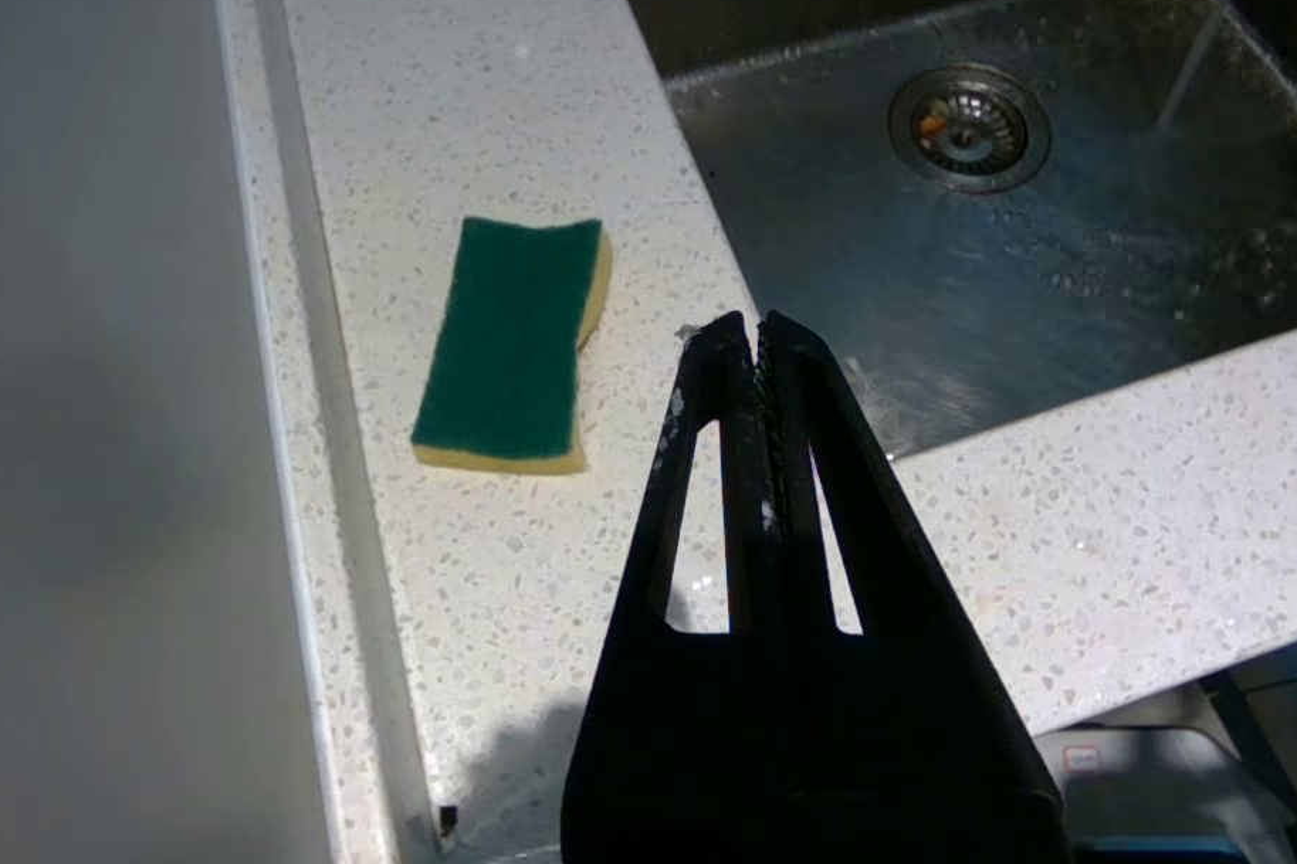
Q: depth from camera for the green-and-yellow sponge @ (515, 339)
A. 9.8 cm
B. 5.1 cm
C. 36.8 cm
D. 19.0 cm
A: C. 36.8 cm
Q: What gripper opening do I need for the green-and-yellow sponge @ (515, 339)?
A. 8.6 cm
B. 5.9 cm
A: B. 5.9 cm
